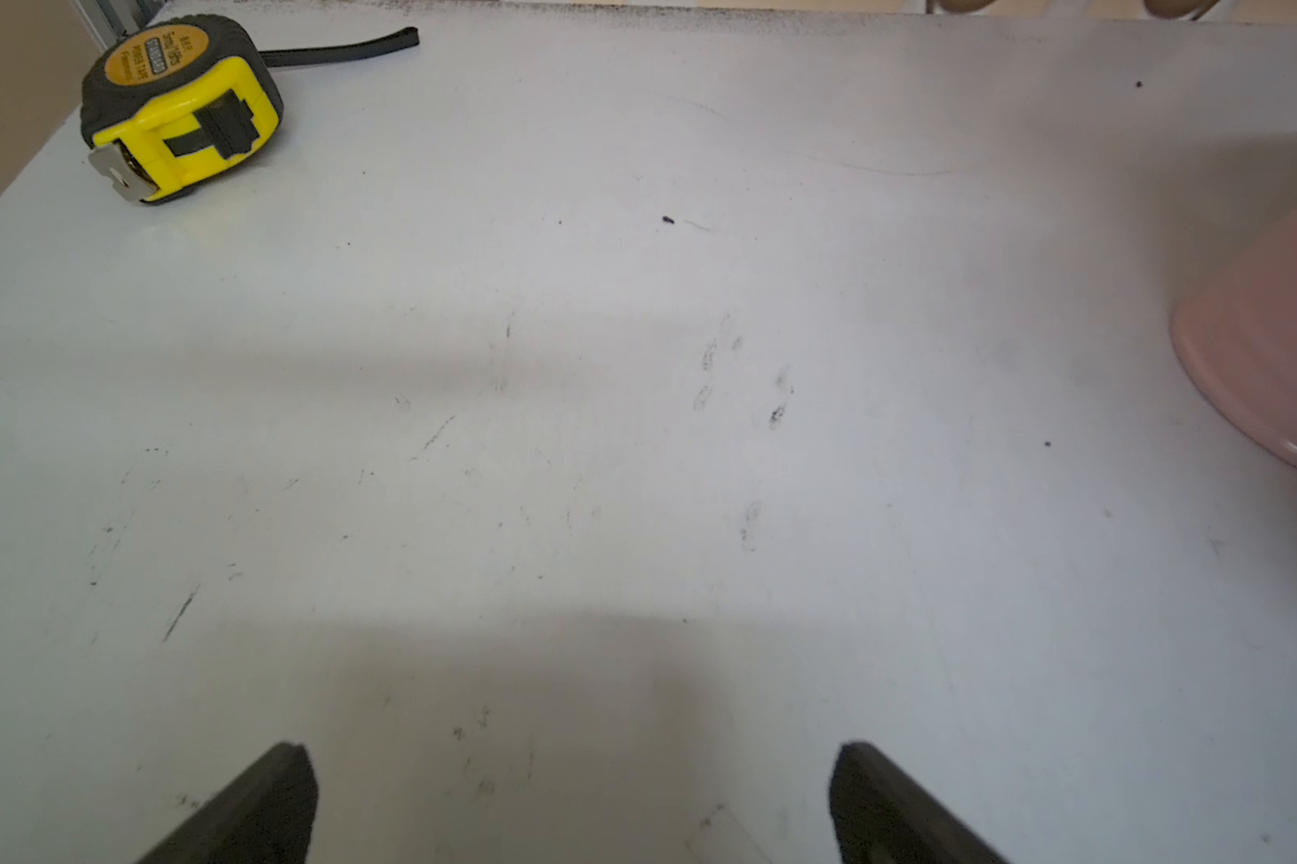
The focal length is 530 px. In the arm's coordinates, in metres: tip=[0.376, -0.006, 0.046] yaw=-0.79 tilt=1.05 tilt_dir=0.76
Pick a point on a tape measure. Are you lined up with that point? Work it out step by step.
Tape measure: pixel (182, 107)
Spot straight below the gripper: (571, 787)
Error right in the picture ≈ -0.147 m
Error up in the picture ≈ 0.209 m
Picture right, in the arm's axes = (cos(yaw), sin(yaw)) = (cos(-0.79), sin(-0.79)) = (0.704, -0.710)
Picture up, in the arm's axes = (-sin(yaw), cos(yaw)) = (0.710, 0.704)
Move = error right × picture right + error up × picture up = -0.147 × (0.704, -0.710) + 0.209 × (0.710, 0.704) = (0.045, 0.252) m
Goal = tip + move = (0.376, -0.006) + (0.045, 0.252) = (0.421, 0.246) m
Distance to move = √(0.045² + 0.252²) = 0.256 m
Lined up (within 0.02 m)? 0.256 ≥ 0.02, so no
